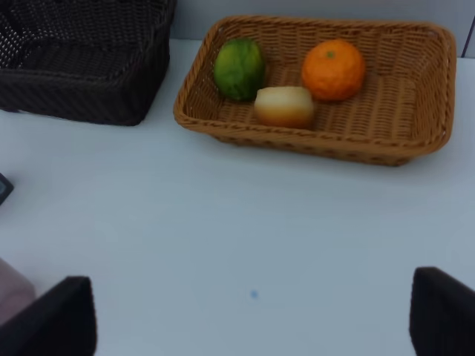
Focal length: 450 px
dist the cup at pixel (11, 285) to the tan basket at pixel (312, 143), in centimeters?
32.4 cm

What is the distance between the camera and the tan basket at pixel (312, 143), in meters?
0.456 m

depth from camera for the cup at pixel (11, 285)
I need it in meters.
0.432 m

